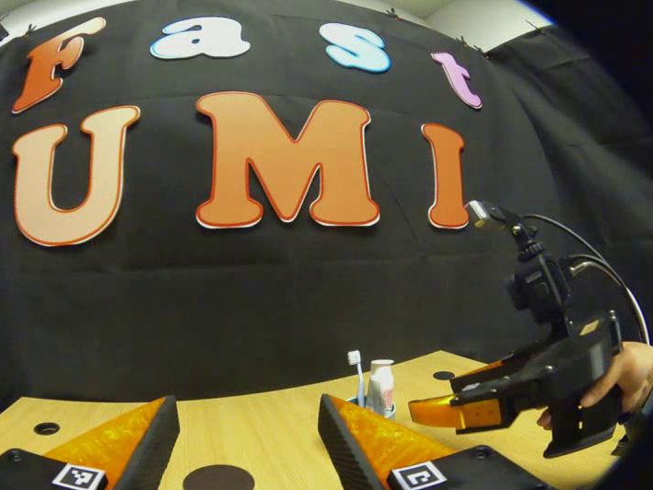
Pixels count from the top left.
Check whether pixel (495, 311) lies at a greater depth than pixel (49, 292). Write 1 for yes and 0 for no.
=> 1
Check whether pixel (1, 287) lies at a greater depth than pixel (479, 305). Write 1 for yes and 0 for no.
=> 0
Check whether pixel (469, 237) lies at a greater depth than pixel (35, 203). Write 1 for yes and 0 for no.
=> 1
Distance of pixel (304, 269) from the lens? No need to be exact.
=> About 61 cm.
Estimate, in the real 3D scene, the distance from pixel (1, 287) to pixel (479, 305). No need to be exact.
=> About 131 cm.
